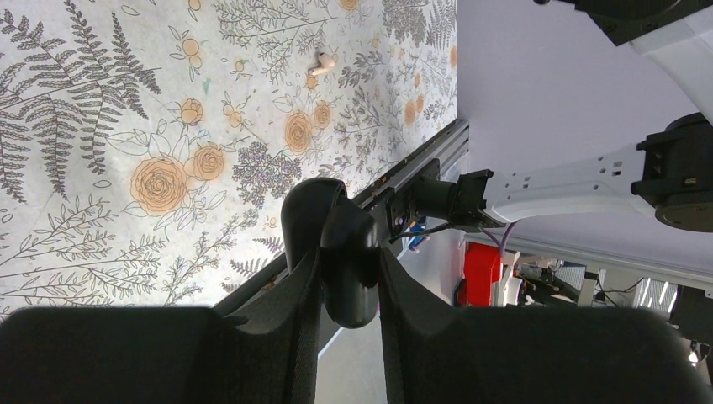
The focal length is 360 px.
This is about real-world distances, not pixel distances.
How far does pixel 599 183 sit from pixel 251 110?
1.169 ft

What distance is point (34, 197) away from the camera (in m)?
0.191

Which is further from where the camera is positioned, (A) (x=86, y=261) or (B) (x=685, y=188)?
(B) (x=685, y=188)

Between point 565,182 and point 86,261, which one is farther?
point 565,182

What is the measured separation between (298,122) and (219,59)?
102mm

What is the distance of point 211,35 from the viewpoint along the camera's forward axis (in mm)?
263

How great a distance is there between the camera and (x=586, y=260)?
833 mm

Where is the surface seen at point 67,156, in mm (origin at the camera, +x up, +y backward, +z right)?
(28, -200, -163)

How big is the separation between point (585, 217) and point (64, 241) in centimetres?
90.2

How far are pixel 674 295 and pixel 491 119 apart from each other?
60.4 cm

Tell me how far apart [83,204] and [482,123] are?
772mm

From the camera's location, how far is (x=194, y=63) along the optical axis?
0.838 ft

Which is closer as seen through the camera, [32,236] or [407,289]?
[407,289]

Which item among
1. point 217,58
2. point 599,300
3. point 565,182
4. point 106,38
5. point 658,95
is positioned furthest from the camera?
point 599,300

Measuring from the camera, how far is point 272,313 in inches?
3.10

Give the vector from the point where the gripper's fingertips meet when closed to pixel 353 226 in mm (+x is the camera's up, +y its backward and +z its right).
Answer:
(11, 16, 0)

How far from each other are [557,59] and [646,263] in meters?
0.478

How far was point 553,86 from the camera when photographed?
707 mm

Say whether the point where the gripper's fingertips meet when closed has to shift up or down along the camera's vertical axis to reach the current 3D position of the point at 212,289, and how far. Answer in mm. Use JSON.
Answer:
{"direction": "down", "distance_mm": 51}

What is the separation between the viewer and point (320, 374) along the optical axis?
0.454 m

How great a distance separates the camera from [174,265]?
0.871ft

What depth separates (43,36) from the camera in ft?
0.604

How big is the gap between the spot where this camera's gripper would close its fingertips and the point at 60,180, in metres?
0.175

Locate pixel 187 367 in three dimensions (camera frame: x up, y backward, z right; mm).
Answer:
(-15, -33, -16)

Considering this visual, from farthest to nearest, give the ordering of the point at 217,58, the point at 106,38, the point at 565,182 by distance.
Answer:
the point at 565,182 → the point at 217,58 → the point at 106,38

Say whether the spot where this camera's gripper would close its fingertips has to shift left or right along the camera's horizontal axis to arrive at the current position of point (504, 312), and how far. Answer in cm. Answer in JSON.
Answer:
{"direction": "right", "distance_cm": 1.6}

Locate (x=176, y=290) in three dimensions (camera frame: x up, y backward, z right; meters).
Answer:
(-0.064, -0.270, -0.136)
